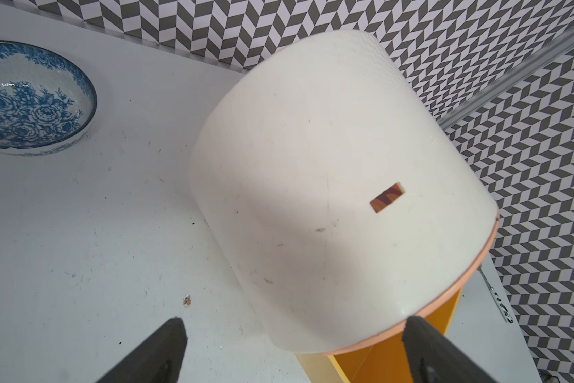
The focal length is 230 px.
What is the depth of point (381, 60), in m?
0.174
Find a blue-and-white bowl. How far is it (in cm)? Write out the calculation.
Location: (18, 98)
Opposite edges: (14, 154), (18, 42)
Apparent span = √((18 − 14)² + (154 − 42)²) = 112 px
Real span ≈ 11.3 cm
Depth = focal length × real span / apparent span = 230 × 11.3 / 112 = 23.2 cm
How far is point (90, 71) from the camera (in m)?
0.320
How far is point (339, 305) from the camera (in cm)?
13.6
